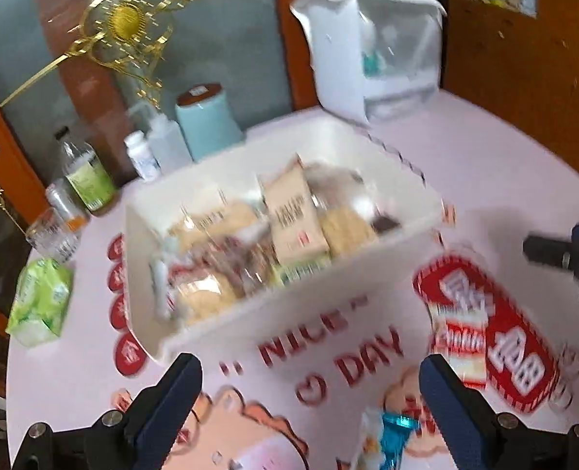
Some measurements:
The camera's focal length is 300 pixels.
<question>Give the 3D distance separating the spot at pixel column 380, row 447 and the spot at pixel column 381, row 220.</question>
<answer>25.4 cm</answer>
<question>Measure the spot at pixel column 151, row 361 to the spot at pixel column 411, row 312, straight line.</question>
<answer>28.7 cm</answer>
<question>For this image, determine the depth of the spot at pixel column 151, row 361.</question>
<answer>28.7 cm</answer>
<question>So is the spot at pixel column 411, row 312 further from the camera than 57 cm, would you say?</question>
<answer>no</answer>
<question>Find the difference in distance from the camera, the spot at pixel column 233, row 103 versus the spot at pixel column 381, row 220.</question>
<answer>26.0 cm</answer>
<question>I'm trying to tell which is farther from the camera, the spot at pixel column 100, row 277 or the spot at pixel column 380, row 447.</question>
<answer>the spot at pixel column 100, row 277</answer>
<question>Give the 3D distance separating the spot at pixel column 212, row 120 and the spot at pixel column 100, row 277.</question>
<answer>31.8 cm</answer>
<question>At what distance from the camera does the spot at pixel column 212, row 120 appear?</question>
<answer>48.8 cm</answer>
